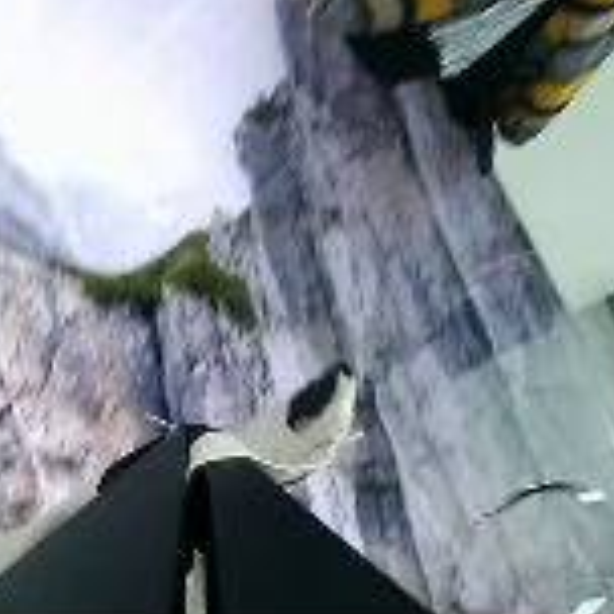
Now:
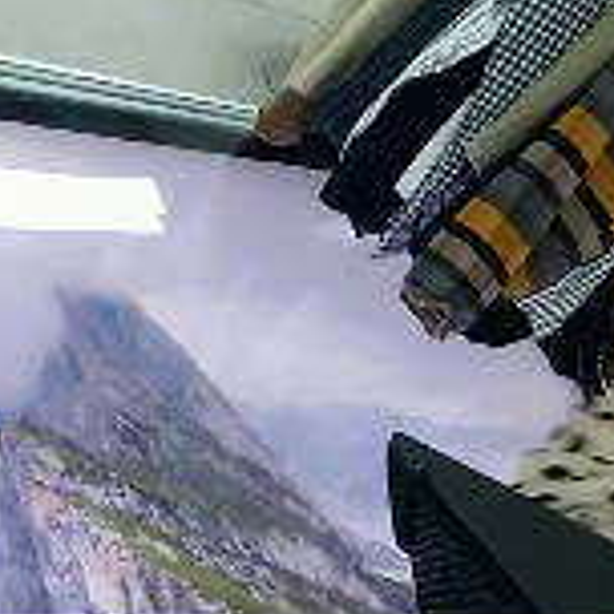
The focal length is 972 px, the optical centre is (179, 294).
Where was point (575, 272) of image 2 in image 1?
[497, 11]
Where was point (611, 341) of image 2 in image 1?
[515, 92]
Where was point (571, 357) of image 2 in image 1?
[469, 107]
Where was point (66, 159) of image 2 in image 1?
out of view
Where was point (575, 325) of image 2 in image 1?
[481, 71]
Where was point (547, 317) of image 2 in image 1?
[455, 60]
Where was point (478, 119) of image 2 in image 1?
out of view
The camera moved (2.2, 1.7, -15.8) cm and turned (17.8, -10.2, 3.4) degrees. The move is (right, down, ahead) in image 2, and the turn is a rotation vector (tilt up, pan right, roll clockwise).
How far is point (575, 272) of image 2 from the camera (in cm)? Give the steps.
In image 1: (497, 11)
Lens distortion: small
With the camera's turn undone = (497, 11) rotated by (-17.8, 10.2, -3.4) degrees = (674, 288)
Parallax in x = 674 − 575 = 99 px
Pixels from centre = 674 − 179 = 495 px
Depth = (focal length × move right − pixels from centre × move ahead) / parallax = (972 × 2.2 − 495 × (-15.8)) / 99 = (2138.4 − (-7821)) / 99 = 9959.4 / 99 = 100.6 cm
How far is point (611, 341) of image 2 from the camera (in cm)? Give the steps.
In image 1: (515, 92)
Lens distortion: small
With the camera's turn undone = (515, 92) rotated by (-17.8, 10.2, -3.4) degrees = (711, 368)
Parallax in x = 711 − 611 = 100 px
Pixels from centre = 711 − 179 = 532 px
Depth = (focal length × move right − pixels from centre × move ahead) / parallax = (972 × 2.2 − 532 × (-15.8)) / 100 = (2138.4 − (-8405.6)) / 100 = 10544 / 100 = 105.4 cm
